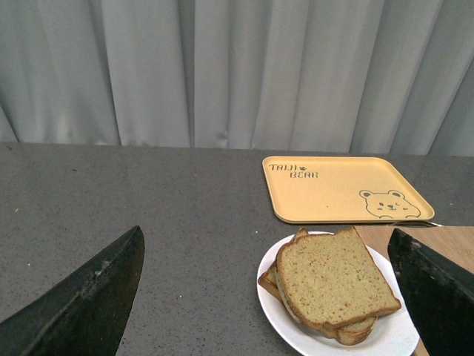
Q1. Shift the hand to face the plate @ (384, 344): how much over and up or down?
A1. 6.1 inches right, 9.9 inches down

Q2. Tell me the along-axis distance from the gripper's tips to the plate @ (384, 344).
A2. approximately 4.5 inches

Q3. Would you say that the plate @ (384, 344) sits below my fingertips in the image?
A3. yes

